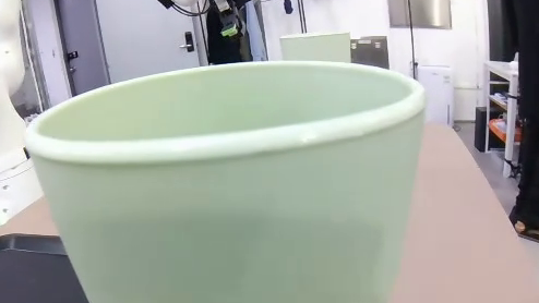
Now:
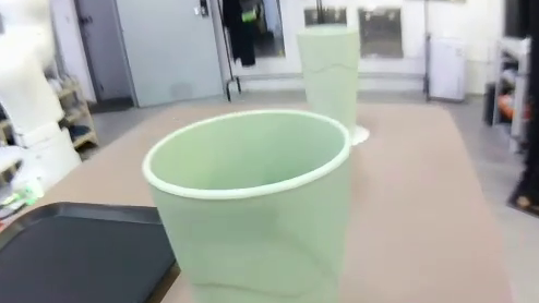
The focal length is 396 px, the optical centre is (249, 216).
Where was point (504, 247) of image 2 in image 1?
[504, 274]
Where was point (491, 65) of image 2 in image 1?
[480, 90]
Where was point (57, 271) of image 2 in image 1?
out of view
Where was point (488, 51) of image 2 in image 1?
[476, 76]
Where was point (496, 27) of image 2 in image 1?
[483, 52]
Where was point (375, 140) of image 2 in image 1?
hidden
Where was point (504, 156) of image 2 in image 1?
[499, 181]
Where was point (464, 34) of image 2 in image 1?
[450, 60]
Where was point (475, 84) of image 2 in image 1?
[463, 111]
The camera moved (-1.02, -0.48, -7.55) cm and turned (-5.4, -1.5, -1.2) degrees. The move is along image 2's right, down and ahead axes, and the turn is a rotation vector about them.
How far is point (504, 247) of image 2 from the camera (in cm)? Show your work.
In image 1: (504, 274)
Lens distortion: too large to triangulate
Depth ≈ 154.5 cm
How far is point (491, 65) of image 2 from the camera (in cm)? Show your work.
In image 1: (480, 90)
Lens distortion: too large to triangulate
Depth ≈ 317.9 cm
